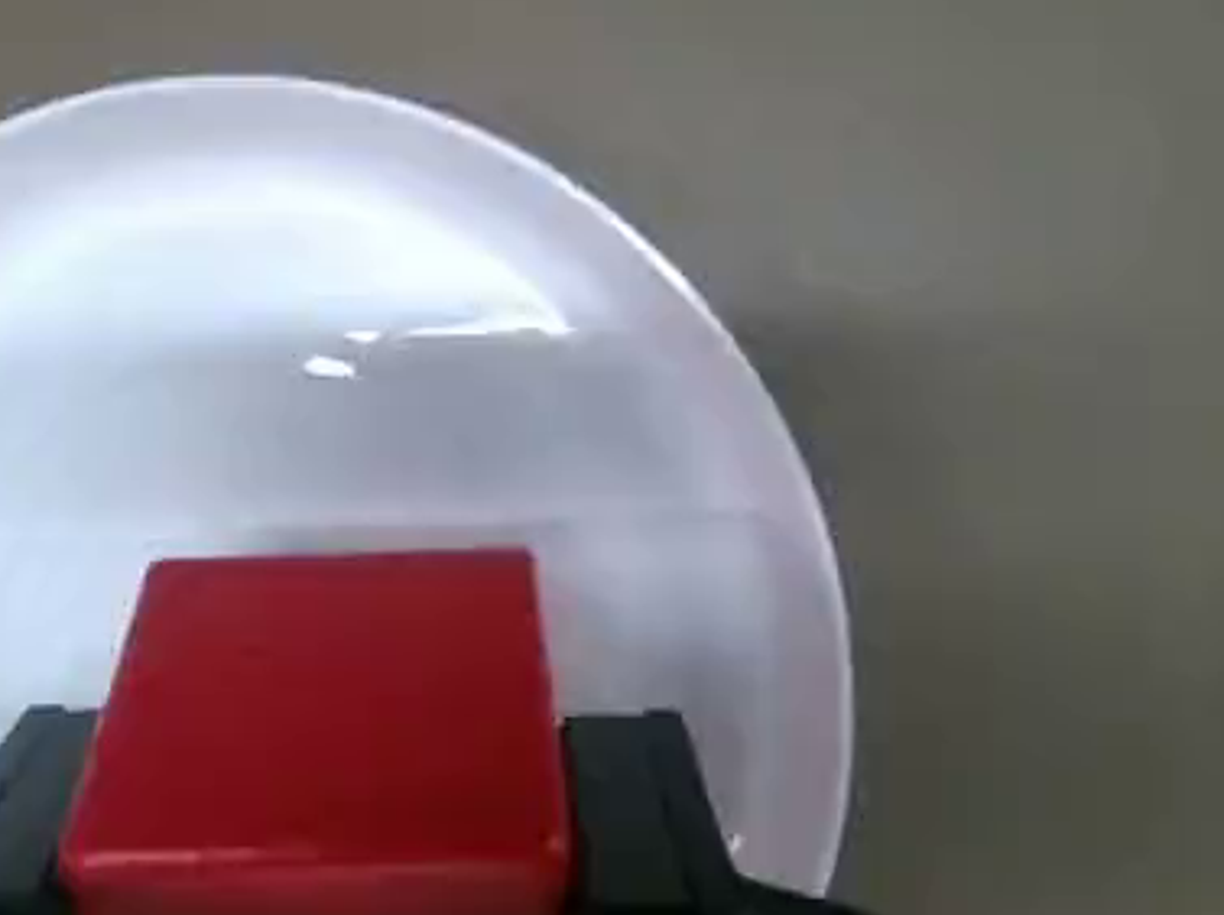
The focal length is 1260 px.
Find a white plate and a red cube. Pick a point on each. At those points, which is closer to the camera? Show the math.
White plate: pixel (34, 390), depth: about 20.3 cm
Red cube: pixel (326, 764), depth: about 12.3 cm
Comparison: 12.3 < 20.3
Answer: red cube
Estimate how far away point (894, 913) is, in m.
0.196
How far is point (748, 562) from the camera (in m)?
0.186
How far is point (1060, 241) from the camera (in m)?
0.193
